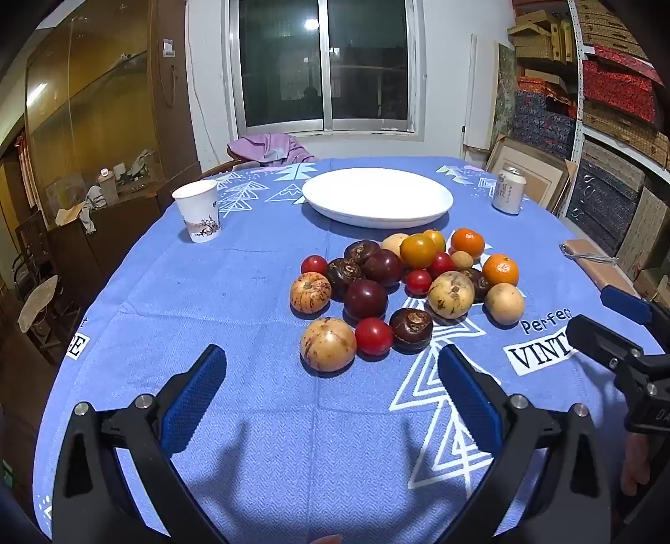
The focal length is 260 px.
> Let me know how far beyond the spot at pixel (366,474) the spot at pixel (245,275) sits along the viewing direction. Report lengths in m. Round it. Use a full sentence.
The spot at pixel (245,275) is more remote from the camera than the spot at pixel (366,474) by 0.17 m.
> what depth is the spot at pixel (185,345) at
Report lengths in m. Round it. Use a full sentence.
The spot at pixel (185,345) is at a depth of 0.21 m.
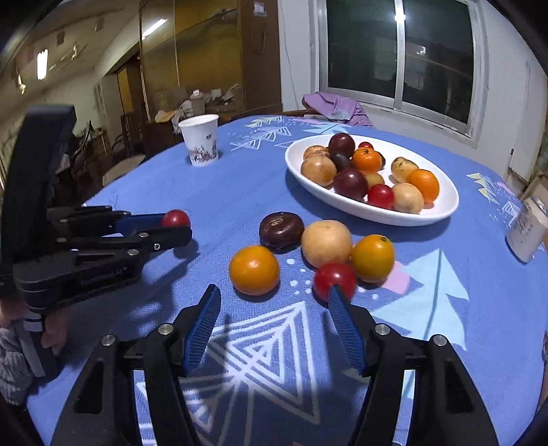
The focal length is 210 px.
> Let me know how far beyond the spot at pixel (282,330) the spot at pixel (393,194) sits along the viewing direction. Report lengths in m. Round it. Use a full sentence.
The spot at pixel (393,194) is more remote from the camera than the spot at pixel (282,330) by 0.06 m.
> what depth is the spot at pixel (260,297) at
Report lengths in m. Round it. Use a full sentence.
The spot at pixel (260,297) is at a depth of 0.16 m.
